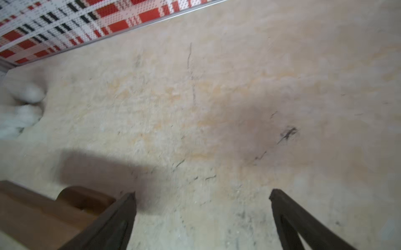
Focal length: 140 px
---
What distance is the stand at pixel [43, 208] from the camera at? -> 0.167 meters
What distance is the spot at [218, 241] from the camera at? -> 0.181 meters
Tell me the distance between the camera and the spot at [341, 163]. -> 0.172 meters
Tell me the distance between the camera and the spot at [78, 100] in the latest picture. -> 0.360 meters
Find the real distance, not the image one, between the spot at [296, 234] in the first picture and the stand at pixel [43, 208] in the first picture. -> 0.260 meters
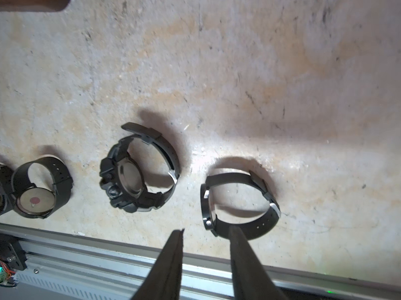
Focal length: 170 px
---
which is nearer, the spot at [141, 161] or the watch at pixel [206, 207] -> the watch at pixel [206, 207]
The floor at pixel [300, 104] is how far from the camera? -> 0.132 meters
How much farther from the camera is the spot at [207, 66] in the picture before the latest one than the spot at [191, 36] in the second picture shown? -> 0.140 meters
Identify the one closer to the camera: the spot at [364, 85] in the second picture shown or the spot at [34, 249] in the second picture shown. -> the spot at [364, 85] in the second picture shown
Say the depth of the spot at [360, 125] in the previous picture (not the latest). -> 0.179 meters
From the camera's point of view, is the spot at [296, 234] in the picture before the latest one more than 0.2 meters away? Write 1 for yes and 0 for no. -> 0
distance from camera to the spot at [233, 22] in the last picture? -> 0.127 meters
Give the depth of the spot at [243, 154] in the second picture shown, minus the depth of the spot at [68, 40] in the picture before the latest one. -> -0.330 meters
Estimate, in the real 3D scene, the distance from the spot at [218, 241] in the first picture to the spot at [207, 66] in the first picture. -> 0.265 meters
